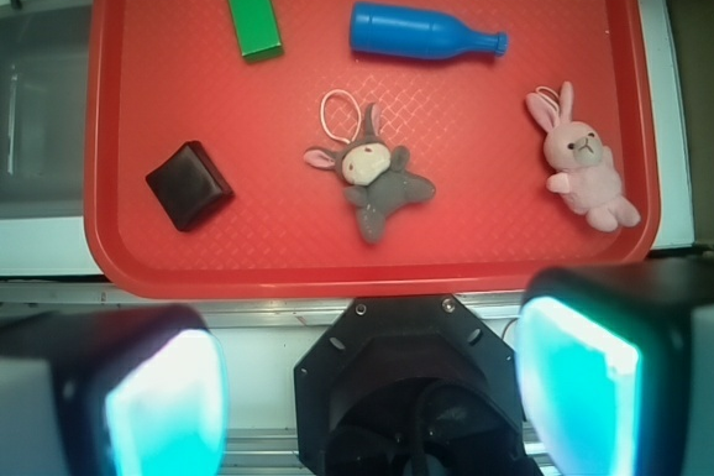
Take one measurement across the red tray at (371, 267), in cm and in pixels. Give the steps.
Real size ~ 41.9 cm
Edges: (88, 100), (646, 82)
Size in pixels = sqrt((646 - 88)**2 + (100 - 82)**2) = 558 px
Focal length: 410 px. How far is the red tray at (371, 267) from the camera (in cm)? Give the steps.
Depth = focal length * real size / size in pixels = 410 * 41.9 / 558 = 30.8 cm
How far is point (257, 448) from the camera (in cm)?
28.6
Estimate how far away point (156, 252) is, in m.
0.291
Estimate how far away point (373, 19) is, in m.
0.276
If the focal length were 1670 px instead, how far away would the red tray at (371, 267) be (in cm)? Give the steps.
Depth = focal length * real size / size in pixels = 1670 * 41.9 / 558 = 125.4 cm
